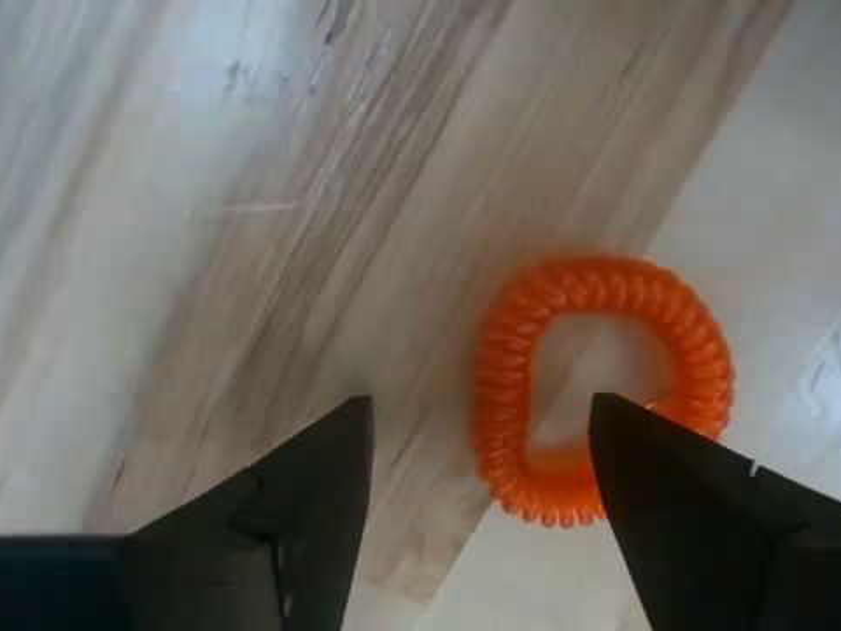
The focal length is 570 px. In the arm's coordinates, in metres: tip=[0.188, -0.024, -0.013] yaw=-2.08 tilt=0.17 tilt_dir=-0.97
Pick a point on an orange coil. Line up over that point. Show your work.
Orange coil: pixel (544, 481)
Going straight down, the gripper lands at: (488, 419)
Error right in the image ≈ 0.011 m
Error up in the image ≈ -0.014 m
Image right, in the arm's axes = (cos(yaw), sin(yaw)) = (cos(-2.08), sin(-2.08)) = (-0.487, -0.873)
Image up, in the arm's axes = (-sin(yaw), cos(yaw)) = (0.873, -0.487)
Move = error right × image right + error up × image up = 0.011 × (-0.487, -0.873) + (-0.014) × (0.873, -0.487) = (-0.018, -0.003) m
New position = tip + move = (0.188, -0.024) + (-0.018, -0.003) = (0.170, -0.027) m
Length of the move = √((-0.018)² + (-0.003)²) = 0.018 m
Lined up already (within 0.02 m)? 0.018 < 0.02, so yes
